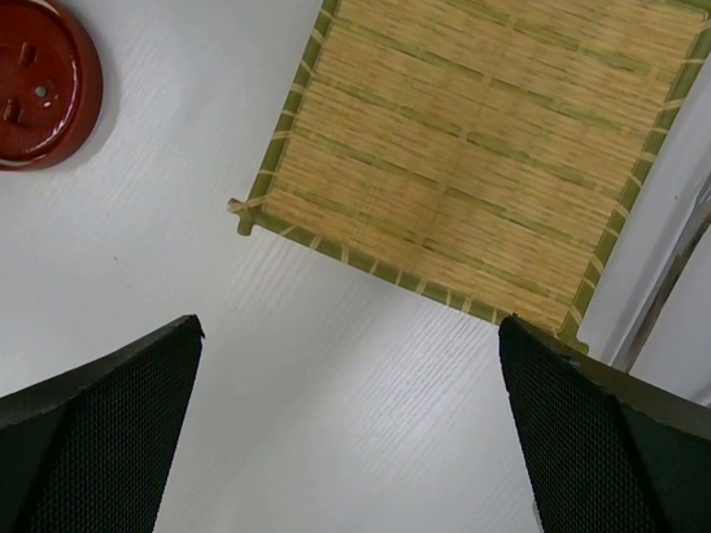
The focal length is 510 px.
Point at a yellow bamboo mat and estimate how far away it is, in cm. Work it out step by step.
Location: (489, 136)
Endpoints: (313, 29), (648, 174)
Span in pixels = sqrt((648 - 313)**2 + (174 - 29)**2) = 365 px
True span ~ 21.1 cm
Depth = focal length * true span / span in pixels = 510 * 21.1 / 365 = 29.5 cm
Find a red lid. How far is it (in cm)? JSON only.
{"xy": [16, 71], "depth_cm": 32.6}
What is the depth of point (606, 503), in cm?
8.9
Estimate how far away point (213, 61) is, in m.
0.317
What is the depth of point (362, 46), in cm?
30.0
